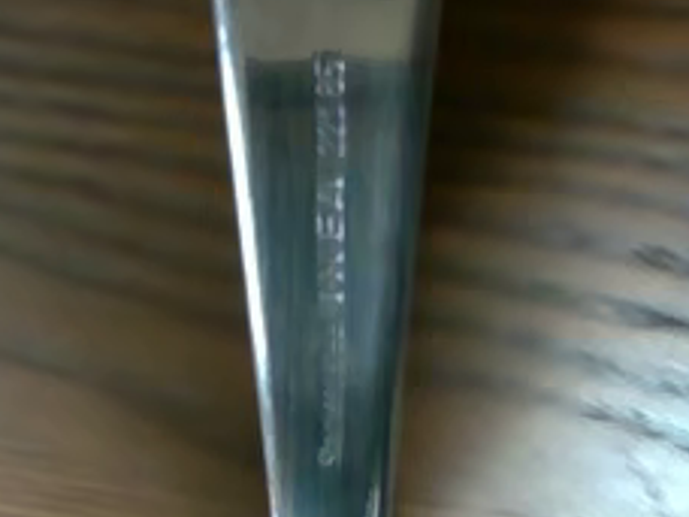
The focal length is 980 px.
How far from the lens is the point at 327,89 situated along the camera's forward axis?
7.0cm

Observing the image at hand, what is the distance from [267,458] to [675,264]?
0.037 meters

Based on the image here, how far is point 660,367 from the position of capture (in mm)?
79

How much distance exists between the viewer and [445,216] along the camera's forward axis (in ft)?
0.247

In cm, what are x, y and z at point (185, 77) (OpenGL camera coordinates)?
(-1.2, 1.3, -7.3)

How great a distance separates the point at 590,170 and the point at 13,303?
0.162ft

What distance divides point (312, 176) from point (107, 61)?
0.017m

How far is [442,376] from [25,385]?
0.125ft

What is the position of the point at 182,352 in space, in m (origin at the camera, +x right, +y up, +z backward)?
(-0.014, -0.008, -0.084)

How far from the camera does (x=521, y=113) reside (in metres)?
0.071

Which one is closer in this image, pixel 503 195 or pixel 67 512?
pixel 503 195

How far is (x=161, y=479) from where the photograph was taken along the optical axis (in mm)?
91

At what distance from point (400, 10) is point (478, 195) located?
15 mm

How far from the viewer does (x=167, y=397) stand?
0.087 meters

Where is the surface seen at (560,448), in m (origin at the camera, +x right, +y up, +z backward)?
(0.019, -0.016, -0.083)

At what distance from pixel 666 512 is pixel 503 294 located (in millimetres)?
26

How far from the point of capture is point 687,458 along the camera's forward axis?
82 mm

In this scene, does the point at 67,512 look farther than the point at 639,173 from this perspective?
Yes

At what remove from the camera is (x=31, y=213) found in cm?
8.0

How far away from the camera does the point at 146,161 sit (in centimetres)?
7.7

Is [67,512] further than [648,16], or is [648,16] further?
[67,512]
